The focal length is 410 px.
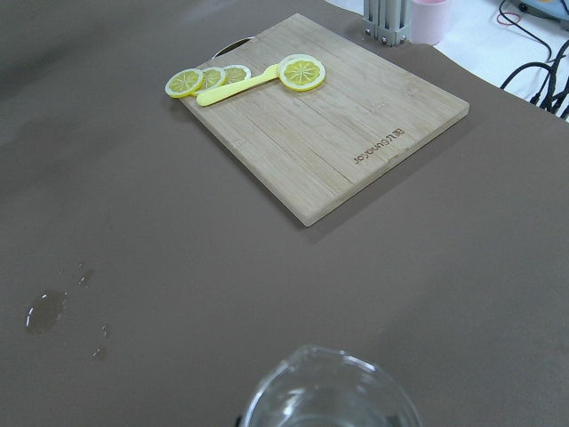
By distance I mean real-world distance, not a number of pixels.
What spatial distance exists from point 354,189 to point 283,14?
41.6 centimetres

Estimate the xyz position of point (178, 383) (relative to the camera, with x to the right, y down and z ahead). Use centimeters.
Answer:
(-9.0, 14.4, 34.5)

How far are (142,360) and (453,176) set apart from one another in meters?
0.35

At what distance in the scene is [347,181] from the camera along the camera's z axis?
42.6 centimetres

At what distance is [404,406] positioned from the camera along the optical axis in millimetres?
306

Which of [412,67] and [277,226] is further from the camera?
[412,67]

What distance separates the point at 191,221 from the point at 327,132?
0.605ft

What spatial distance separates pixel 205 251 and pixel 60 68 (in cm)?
50.5

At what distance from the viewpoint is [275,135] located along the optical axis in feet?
1.59

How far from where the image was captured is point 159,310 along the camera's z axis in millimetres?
390

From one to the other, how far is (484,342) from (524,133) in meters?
0.25

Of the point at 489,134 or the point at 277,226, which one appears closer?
the point at 277,226

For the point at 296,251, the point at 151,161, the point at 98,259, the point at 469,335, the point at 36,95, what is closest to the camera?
the point at 469,335

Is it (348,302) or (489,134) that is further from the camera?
(489,134)

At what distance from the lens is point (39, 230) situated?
477mm

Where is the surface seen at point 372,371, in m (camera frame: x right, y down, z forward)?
(0.069, 0.126, 0.325)

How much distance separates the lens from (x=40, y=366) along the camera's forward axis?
14.68 inches

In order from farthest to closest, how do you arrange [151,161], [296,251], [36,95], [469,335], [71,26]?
[71,26], [36,95], [151,161], [296,251], [469,335]

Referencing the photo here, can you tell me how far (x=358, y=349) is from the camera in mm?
339

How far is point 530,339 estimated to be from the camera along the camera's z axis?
32.3cm

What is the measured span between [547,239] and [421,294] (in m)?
0.13

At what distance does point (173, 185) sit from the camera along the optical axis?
0.49m

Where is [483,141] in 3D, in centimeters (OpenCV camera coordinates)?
(21.7, -7.7, 45.2)
